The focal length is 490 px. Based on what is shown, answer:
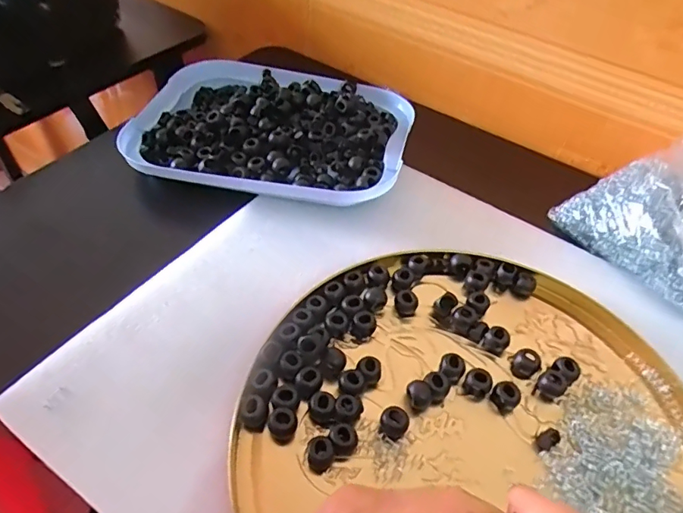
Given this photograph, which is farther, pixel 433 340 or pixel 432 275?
pixel 432 275

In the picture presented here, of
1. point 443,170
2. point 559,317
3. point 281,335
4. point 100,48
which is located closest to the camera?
point 281,335

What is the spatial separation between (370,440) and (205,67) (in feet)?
1.271

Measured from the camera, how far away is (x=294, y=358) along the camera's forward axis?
12.61 inches

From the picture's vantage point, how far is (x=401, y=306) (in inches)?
14.22

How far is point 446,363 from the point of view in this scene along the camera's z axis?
328 millimetres

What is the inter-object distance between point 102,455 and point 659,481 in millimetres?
328

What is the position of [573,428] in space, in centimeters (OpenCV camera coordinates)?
(14.8, 11.0, 31.3)

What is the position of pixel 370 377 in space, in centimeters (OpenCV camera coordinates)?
(1.9, 7.9, 32.0)

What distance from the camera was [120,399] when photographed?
1.006 ft

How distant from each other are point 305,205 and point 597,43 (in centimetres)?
29.6

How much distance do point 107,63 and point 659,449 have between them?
65.2 cm

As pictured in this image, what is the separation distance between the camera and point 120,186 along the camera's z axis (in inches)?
17.41

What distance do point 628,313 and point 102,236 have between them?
47.3 cm

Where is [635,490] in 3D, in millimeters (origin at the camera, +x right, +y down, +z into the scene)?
(172, 137, 286)

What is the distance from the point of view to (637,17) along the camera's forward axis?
396 mm

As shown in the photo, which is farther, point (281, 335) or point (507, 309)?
point (507, 309)

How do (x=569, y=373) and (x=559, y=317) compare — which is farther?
(x=559, y=317)

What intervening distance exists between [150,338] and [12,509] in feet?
2.548

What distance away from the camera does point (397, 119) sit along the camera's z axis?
492 mm

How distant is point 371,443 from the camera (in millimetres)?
300

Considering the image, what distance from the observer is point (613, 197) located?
40.9cm

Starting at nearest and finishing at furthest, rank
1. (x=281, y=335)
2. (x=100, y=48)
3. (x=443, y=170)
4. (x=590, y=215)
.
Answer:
(x=281, y=335) → (x=590, y=215) → (x=100, y=48) → (x=443, y=170)
